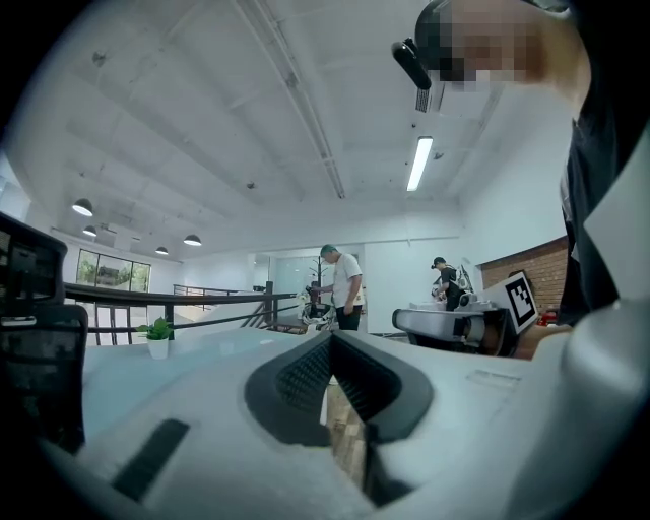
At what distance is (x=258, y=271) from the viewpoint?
5.451 metres

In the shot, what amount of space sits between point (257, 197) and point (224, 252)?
7.138 feet

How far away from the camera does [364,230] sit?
363.3cm

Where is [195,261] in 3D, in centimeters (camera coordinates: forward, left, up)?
(495.3, 530.6, -13.9)

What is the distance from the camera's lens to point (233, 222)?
469.0cm

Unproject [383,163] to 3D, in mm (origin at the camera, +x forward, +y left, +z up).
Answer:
(2759, -1111, 1956)

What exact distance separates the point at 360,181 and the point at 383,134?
1355 millimetres

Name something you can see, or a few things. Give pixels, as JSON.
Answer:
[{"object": "white pot", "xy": [158, 349]}]

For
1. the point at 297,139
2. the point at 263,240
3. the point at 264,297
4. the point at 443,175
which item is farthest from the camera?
the point at 263,240

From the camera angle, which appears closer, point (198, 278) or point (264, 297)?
point (264, 297)

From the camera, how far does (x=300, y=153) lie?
8.730ft

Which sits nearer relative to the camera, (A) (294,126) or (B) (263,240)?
(A) (294,126)

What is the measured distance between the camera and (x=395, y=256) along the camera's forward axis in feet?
11.142

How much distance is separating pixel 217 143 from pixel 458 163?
478.9 cm

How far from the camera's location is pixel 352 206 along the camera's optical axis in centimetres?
380.5

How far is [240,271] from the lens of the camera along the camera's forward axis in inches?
170.97

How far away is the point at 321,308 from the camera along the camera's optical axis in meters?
1.915

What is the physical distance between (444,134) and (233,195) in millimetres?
5114
